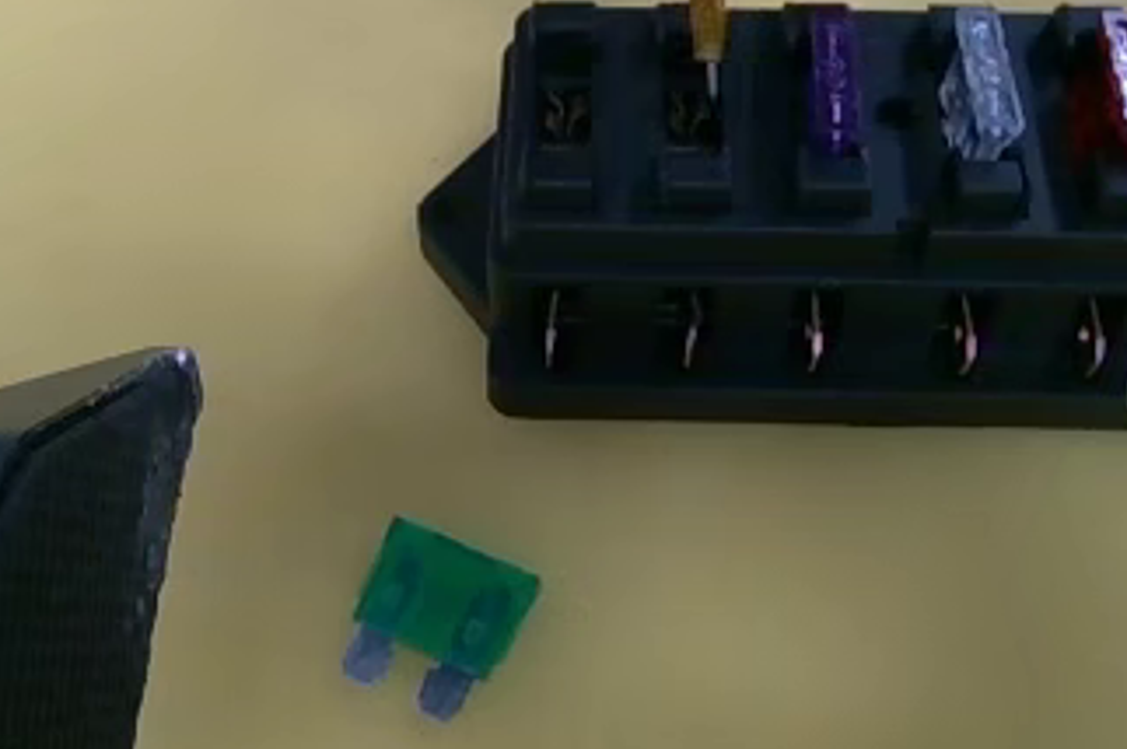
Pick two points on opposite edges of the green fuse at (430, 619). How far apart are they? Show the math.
Physical size ≈ 1.7 cm
Edge pixels: (365, 587), (503, 656)
Size in pixels = √((503 - 365)² + (656 - 587)²) = 154 px
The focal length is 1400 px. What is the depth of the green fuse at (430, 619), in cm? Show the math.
Distance = focal length · physical size / size in pixels = 1400 · 1.7 / 154 = 15.5 cm
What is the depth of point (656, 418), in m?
0.18
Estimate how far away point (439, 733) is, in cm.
15.0
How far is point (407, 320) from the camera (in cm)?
18.4
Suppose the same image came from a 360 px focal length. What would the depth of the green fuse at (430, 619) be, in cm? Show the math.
Distance = focal length · physical size / size in pixels = 360 · 1.7 / 154 = 4.0 cm
